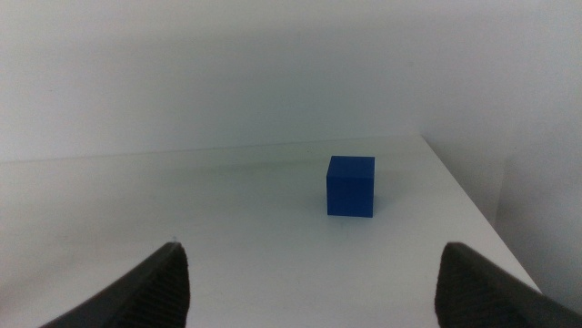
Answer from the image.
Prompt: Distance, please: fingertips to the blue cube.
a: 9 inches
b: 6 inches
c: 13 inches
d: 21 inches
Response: c

